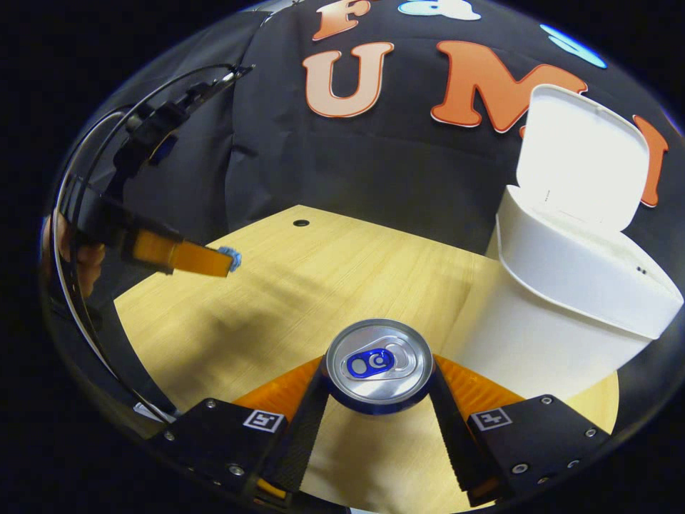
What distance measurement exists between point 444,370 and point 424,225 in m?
0.642

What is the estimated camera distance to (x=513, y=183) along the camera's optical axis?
17.13 inches

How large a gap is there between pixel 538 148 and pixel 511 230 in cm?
20.0

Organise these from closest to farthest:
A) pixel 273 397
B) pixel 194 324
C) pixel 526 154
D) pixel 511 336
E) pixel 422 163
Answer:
pixel 273 397 → pixel 511 336 → pixel 526 154 → pixel 194 324 → pixel 422 163

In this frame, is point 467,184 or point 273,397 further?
point 467,184

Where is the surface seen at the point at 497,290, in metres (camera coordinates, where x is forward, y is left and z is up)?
(0.172, -0.141, -0.034)

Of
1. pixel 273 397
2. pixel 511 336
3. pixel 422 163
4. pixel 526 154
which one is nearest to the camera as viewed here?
pixel 273 397

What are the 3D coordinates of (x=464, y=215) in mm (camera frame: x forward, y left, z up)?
(585, -348, 139)

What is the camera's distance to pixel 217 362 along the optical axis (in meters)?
0.307

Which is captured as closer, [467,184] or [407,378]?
[407,378]

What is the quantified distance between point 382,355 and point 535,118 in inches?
14.43

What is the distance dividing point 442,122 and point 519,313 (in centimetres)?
55.8

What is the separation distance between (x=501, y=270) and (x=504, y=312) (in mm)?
46

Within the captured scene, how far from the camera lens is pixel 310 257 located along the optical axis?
60.6 cm

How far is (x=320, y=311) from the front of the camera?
439 millimetres

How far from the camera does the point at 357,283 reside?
52.5 centimetres

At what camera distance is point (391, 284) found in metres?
0.521

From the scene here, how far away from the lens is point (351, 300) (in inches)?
18.53

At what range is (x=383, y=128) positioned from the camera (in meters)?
0.568

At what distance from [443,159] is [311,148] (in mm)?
480

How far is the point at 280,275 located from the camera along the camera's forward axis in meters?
0.533

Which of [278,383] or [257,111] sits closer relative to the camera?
[278,383]

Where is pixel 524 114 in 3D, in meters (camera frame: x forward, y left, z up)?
(0.297, -0.401, 0.390)
